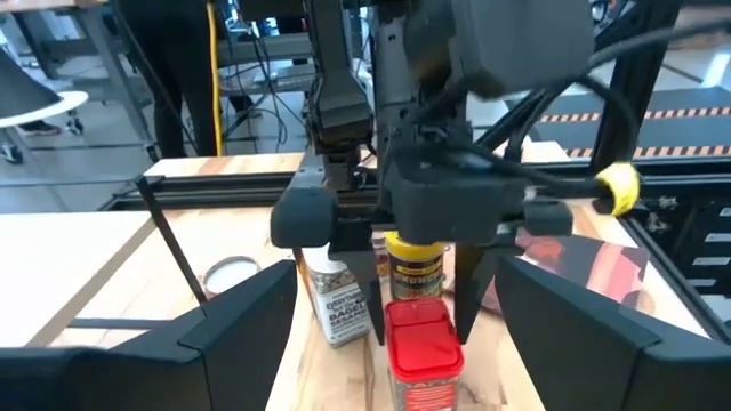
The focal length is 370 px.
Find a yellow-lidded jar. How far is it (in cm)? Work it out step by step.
Location: (415, 260)
Edge pixels: (390, 266), (442, 261)
Span in pixels = √((442 − 390)² + (266 − 261)²) = 52 px
True span ≈ 4.4 cm
Depth = focal length × true span ÷ span in pixels = 370 × 4.4 ÷ 52 = 31.3 cm
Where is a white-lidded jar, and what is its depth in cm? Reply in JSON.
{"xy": [338, 301], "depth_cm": 30.8}
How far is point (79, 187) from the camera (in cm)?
228.2
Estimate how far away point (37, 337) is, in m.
0.201
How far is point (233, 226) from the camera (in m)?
0.527
